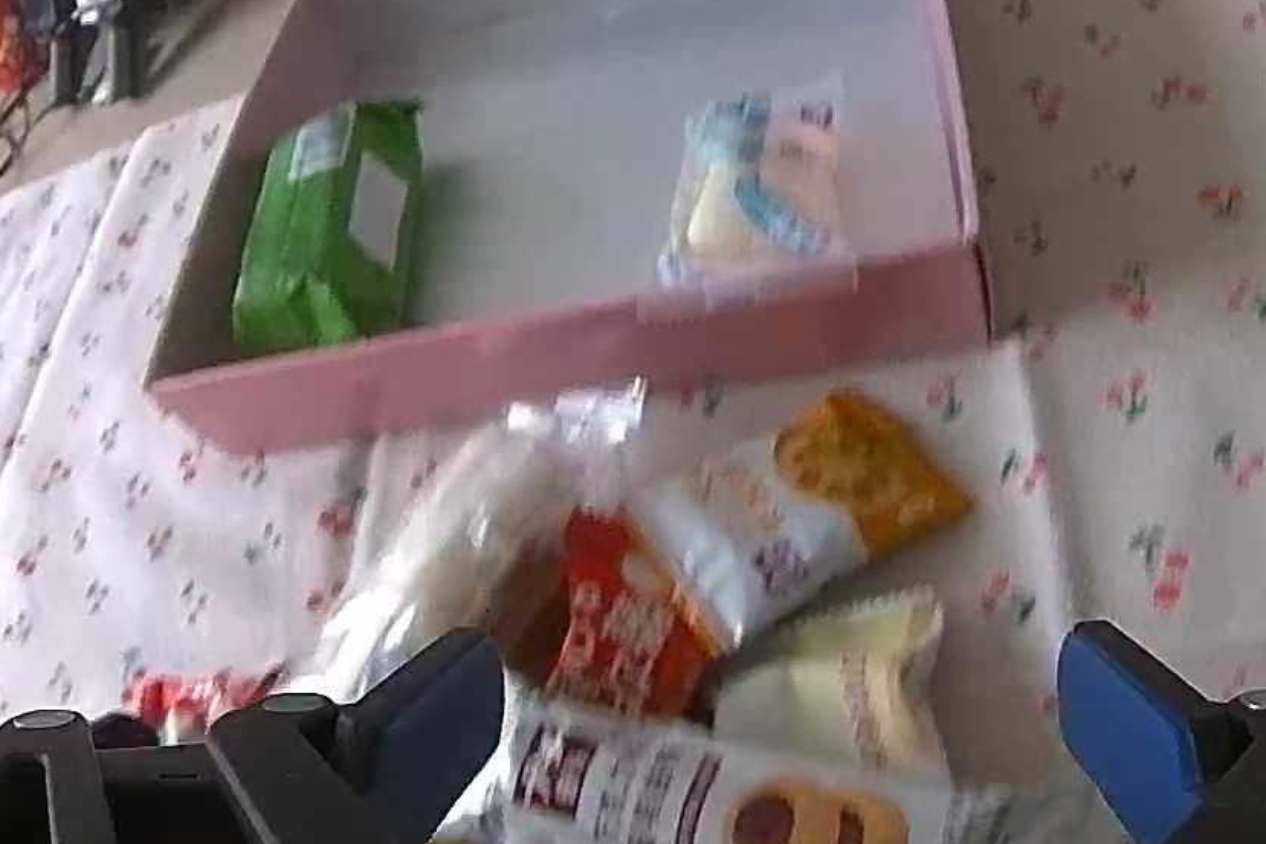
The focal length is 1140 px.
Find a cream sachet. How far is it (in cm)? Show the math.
Pixel: (849, 686)
Edges: (720, 681), (929, 681)
Size in pixels = 929 − 720 = 209 px
Physical size ≈ 4.7 cm
Distance from the camera = focal length × physical size / size in pixels = 1140 × 4.7 / 209 = 25.6 cm
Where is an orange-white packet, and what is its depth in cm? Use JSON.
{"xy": [811, 510], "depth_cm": 26.4}
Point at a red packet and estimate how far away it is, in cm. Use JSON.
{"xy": [628, 617], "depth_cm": 25.2}
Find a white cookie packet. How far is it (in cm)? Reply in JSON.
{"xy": [750, 838], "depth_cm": 19.9}
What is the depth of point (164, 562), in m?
0.33
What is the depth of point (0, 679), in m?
0.32
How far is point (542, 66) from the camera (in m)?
0.41
